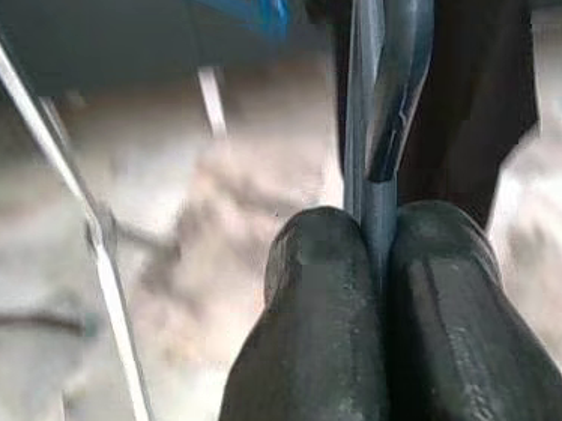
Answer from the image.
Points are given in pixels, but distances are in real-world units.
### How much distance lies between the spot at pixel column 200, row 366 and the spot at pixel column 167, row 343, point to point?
8.1 centimeters

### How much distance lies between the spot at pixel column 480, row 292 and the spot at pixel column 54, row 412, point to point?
107.1 centimeters

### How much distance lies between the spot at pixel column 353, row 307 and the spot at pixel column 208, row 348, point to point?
102.8 centimeters

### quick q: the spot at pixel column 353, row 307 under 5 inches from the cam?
yep

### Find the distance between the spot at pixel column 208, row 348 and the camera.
106.2 centimeters

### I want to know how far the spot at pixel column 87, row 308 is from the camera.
116.1 centimeters

